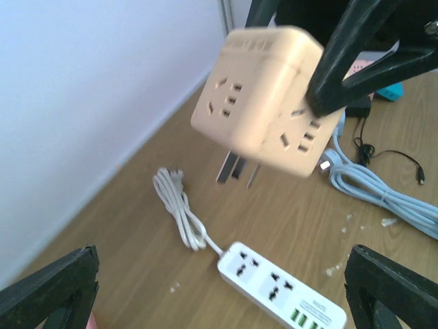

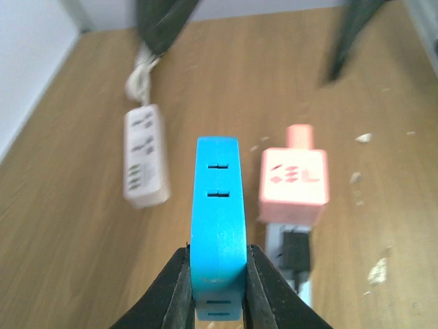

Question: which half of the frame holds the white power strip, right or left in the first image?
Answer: right

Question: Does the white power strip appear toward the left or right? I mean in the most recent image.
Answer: left

